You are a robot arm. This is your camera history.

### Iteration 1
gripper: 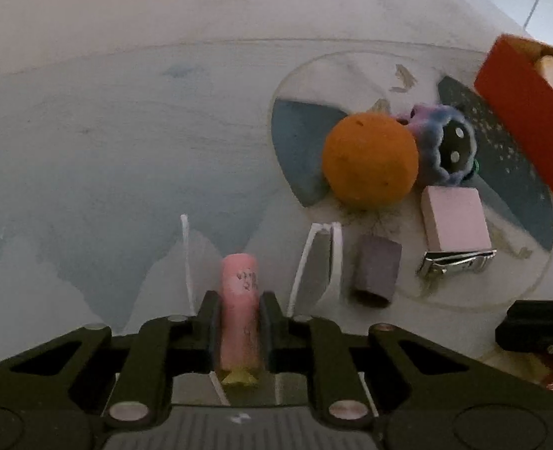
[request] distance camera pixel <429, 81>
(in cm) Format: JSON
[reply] {"result_cm": 30.9}

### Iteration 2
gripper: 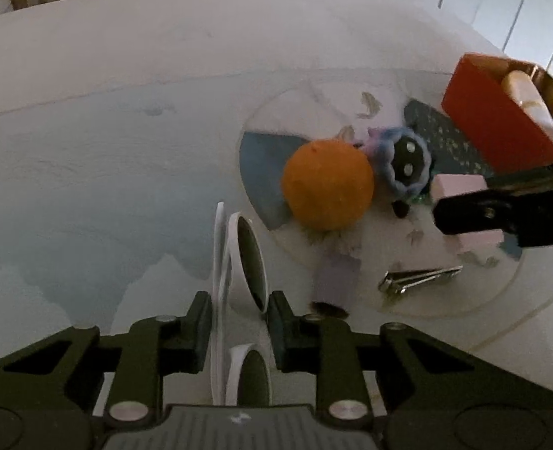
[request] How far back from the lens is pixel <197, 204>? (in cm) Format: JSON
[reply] {"result_cm": 23.1}

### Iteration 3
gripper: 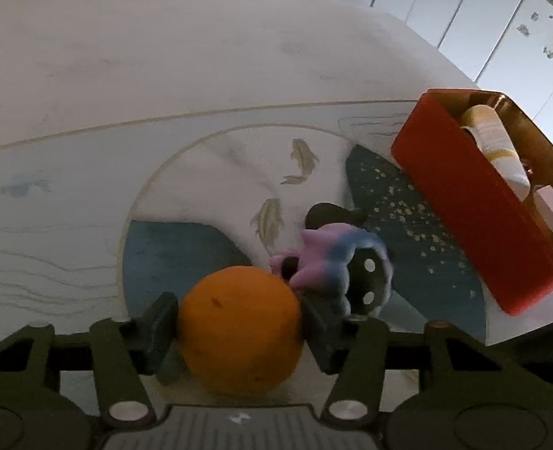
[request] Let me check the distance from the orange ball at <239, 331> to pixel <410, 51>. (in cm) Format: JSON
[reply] {"result_cm": 51.5}
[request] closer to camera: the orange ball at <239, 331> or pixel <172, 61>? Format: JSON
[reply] {"result": "orange ball at <239, 331>"}

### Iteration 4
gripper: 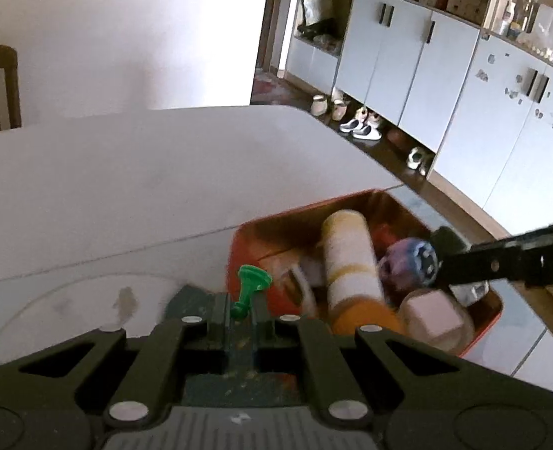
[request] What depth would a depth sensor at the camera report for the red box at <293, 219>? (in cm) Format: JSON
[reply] {"result_cm": 33.4}
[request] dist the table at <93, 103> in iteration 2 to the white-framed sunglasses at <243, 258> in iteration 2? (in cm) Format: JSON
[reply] {"result_cm": 22.5}
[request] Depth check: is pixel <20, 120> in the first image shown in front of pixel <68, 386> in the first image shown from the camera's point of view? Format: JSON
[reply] {"result": false}
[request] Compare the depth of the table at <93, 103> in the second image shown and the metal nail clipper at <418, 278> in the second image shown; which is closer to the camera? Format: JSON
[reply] {"result": "metal nail clipper"}
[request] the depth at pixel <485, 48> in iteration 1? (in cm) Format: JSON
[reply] {"result_cm": 38.8}
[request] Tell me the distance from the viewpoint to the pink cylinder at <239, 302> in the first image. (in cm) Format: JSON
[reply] {"result_cm": 13.9}
